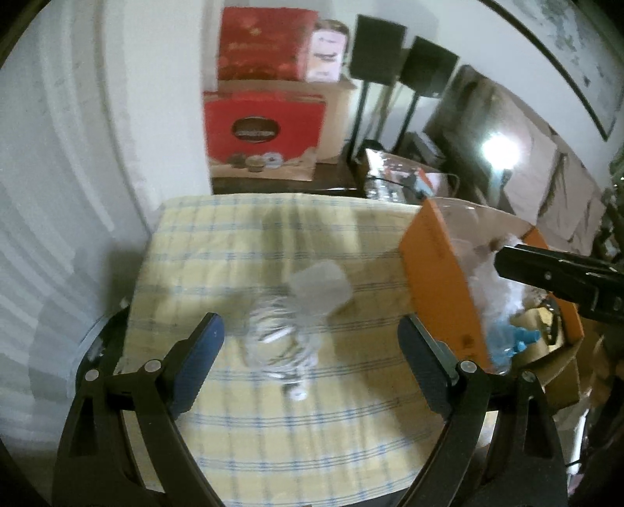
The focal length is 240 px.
checked cloth (x, y): (234, 449)
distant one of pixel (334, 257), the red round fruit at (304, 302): Not in this picture.
pixel (139, 160) z distance from camera: 23.6 centimetres.
yellow tablecloth (x, y): (273, 410)
camera distance difference pixel (372, 230) vs the orange-walled box at (437, 281): 10.6 centimetres.
